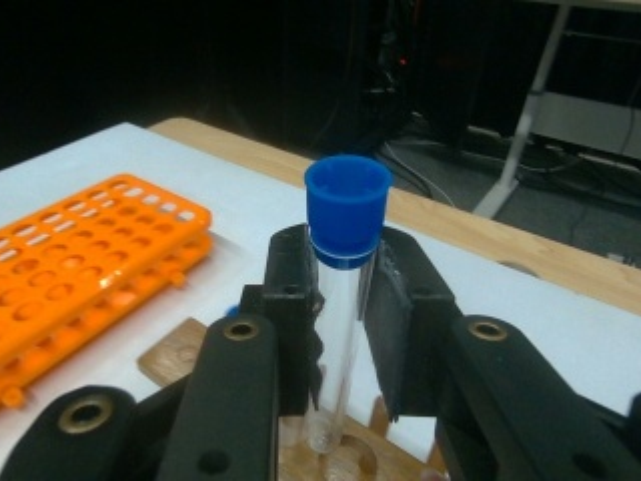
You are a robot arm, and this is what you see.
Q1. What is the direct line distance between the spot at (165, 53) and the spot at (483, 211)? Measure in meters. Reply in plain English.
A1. Straight-line distance, the spot at (165, 53) to the spot at (483, 211): 1.26 m.

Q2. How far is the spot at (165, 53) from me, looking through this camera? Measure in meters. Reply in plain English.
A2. The camera is separated from the spot at (165, 53) by 1.51 m.

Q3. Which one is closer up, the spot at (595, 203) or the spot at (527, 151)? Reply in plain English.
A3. From the camera's viewpoint, the closer of the spot at (595, 203) and the spot at (527, 151) is the spot at (595, 203).

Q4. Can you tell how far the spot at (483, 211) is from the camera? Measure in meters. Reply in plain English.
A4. The distance from the camera to the spot at (483, 211) comes out to 1.58 m.

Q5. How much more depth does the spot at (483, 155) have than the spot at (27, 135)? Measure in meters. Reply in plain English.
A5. Seen from the camera, the spot at (483, 155) lies further off than the spot at (27, 135) by about 0.90 m.

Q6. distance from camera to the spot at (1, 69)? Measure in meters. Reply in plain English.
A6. The z-distance from the camera to the spot at (1, 69) is 1.00 m.

